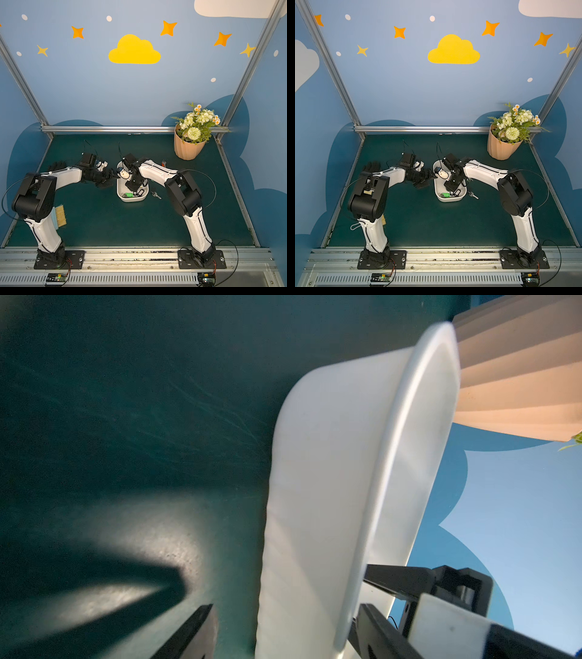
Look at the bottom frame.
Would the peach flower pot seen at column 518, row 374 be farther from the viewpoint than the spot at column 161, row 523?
yes
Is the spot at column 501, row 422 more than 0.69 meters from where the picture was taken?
no
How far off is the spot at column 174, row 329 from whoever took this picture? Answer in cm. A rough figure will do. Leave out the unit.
7
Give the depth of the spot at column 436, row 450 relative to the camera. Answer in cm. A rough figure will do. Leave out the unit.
16
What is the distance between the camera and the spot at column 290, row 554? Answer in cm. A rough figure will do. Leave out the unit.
10
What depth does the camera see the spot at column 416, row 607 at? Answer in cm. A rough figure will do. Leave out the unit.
14
